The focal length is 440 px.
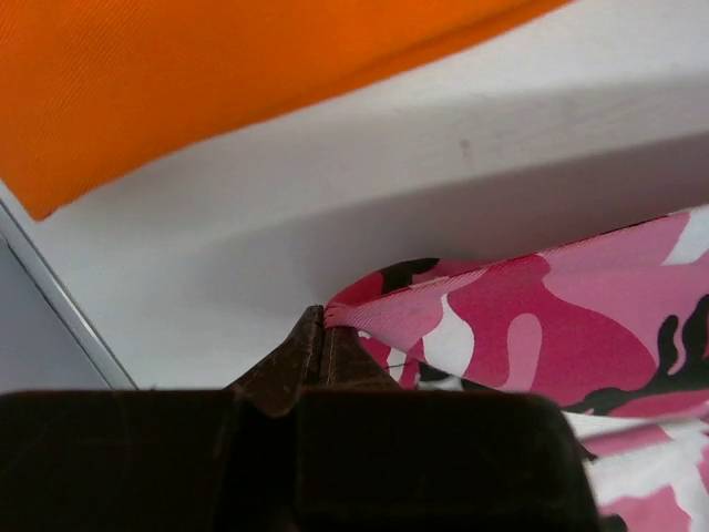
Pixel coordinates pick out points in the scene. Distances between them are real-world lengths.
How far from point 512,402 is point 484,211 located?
18.5 centimetres

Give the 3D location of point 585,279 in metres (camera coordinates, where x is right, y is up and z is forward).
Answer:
(0.089, -0.004, 0.161)

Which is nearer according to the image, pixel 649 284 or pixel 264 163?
pixel 649 284

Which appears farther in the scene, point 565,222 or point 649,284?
point 565,222

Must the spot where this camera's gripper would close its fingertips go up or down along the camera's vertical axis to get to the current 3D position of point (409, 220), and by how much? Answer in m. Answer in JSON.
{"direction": "up", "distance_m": 0.041}

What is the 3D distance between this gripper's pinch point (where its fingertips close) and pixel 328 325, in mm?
25

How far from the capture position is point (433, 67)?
0.18 m

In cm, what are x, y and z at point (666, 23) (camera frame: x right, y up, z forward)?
(12.4, 9.5, 16.7)

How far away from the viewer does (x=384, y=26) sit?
139 millimetres

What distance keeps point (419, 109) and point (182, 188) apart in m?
0.12

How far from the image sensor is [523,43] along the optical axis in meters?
0.17

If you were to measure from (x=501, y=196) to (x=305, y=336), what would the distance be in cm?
13.3

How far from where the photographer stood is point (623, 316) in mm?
175

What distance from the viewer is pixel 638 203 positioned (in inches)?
8.01

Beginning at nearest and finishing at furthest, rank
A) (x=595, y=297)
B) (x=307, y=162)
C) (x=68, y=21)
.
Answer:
(x=68, y=21) < (x=595, y=297) < (x=307, y=162)

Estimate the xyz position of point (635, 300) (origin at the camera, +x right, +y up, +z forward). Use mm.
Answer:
(116, -12, 172)

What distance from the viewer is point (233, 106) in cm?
15.3

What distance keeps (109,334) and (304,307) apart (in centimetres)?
11.7

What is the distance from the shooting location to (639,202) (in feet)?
0.67

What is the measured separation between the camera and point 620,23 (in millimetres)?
167

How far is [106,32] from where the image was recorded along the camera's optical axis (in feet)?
0.48

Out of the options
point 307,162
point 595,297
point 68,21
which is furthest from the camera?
point 307,162

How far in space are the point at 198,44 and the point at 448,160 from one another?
0.11 metres

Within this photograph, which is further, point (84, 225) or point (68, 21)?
point (84, 225)

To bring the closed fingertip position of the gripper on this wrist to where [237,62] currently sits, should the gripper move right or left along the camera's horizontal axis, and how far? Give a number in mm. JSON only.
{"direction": "left", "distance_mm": 31}

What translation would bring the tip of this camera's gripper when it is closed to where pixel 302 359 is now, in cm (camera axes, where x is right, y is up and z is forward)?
(-0.4, -0.3, -5.3)

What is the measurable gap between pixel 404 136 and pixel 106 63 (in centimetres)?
11.7
